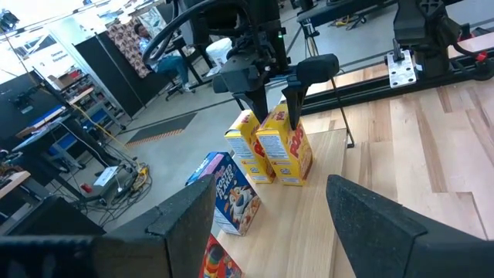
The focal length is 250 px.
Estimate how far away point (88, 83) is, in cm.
473.8
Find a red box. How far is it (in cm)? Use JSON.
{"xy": [221, 262], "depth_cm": 31.4}
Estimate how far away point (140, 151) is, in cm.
359.2
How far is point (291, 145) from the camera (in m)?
0.393
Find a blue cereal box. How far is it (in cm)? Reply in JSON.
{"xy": [237, 198], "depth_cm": 39.1}
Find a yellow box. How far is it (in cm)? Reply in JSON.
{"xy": [283, 141], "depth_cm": 37.6}
